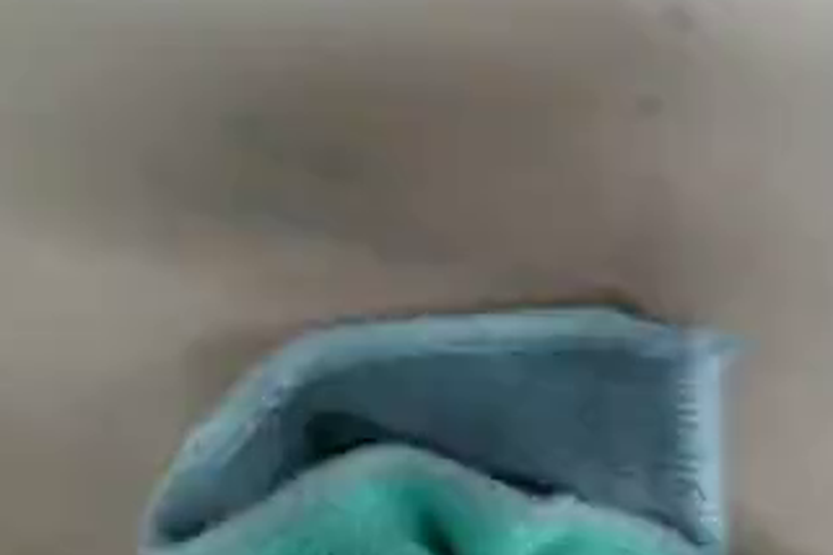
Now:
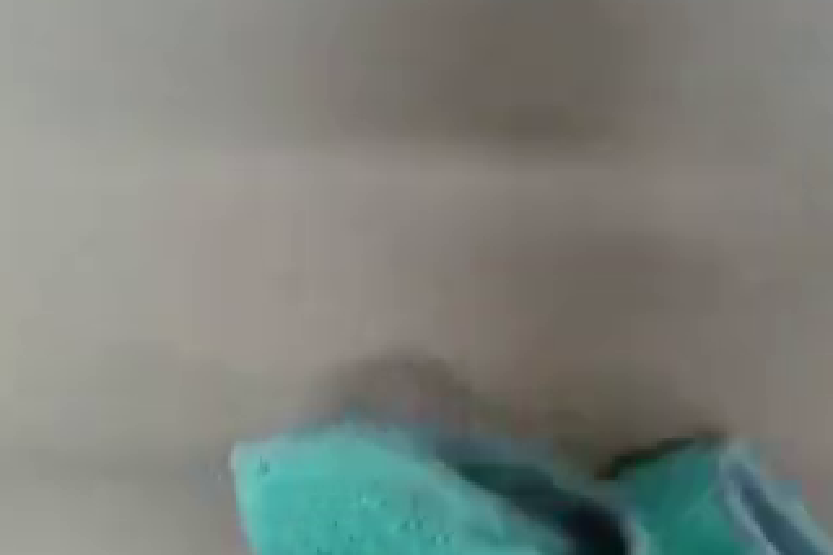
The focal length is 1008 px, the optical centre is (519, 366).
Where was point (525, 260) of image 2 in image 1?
out of view
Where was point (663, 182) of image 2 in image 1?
out of view
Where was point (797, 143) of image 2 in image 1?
out of view
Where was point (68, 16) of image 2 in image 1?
out of view
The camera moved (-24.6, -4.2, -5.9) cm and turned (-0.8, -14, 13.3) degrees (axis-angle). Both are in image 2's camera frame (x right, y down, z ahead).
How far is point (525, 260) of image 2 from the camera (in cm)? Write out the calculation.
Match in image 1: out of view, so can't triangulate
Depth by eye ≈ 19.4 cm
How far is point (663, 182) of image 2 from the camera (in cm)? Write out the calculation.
Match in image 1: out of view, so can't triangulate
Depth by eye ≈ 18.5 cm
